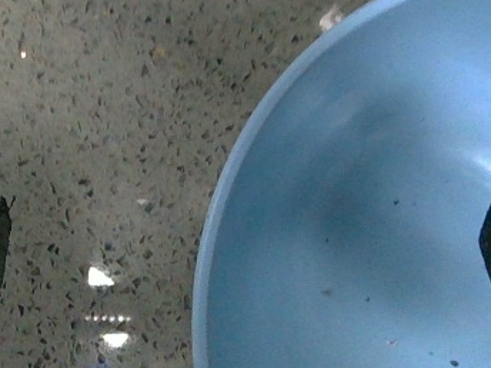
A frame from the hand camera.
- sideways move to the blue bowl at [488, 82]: Right: 6.3 centimeters
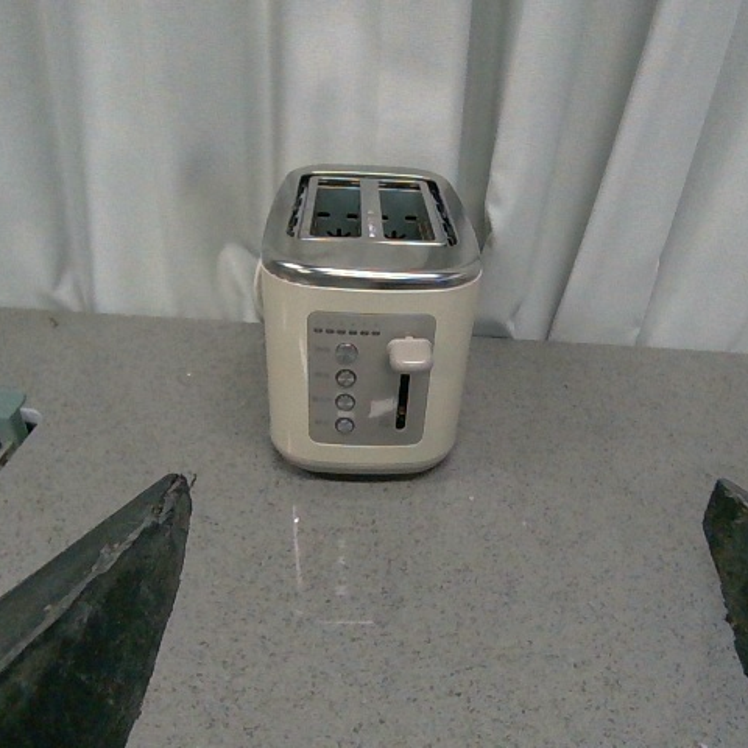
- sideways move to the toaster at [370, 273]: Left: 1.8 centimeters
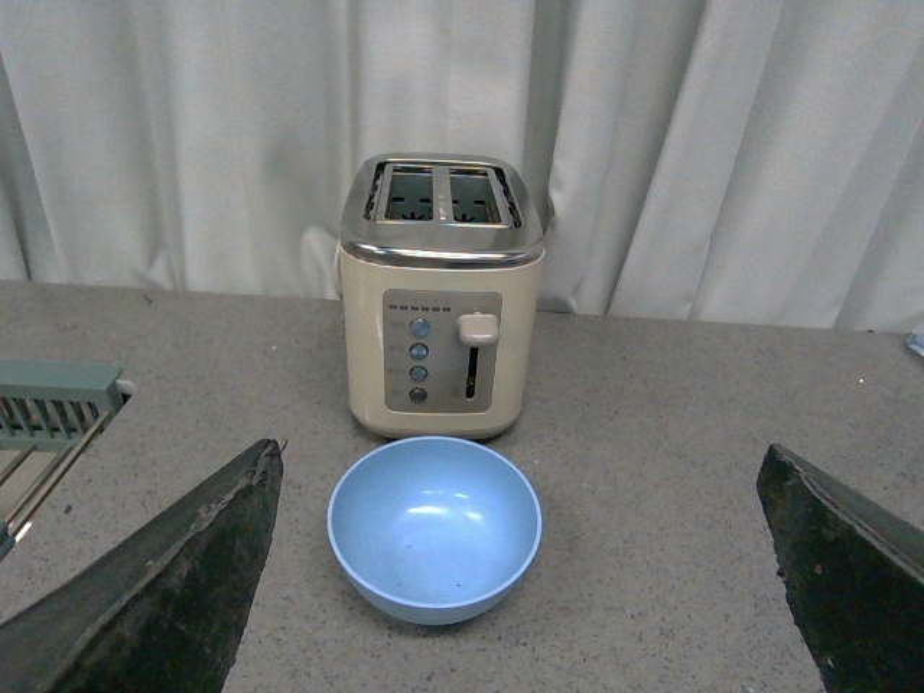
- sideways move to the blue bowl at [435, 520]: Left: 2.9 centimeters
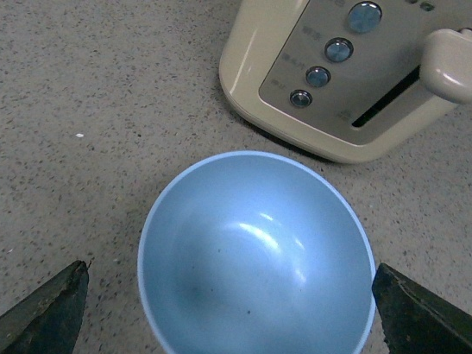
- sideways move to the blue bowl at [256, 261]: Right: 3.2 centimeters
